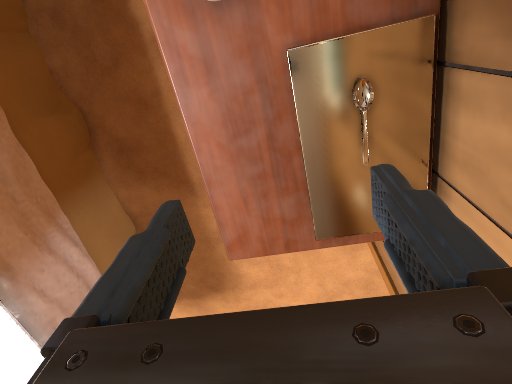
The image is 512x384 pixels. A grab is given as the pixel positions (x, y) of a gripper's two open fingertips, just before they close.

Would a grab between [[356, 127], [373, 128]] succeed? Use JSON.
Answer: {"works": true}

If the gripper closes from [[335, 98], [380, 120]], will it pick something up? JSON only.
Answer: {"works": true}

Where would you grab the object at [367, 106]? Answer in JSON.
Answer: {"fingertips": [[354, 118], [373, 117]]}

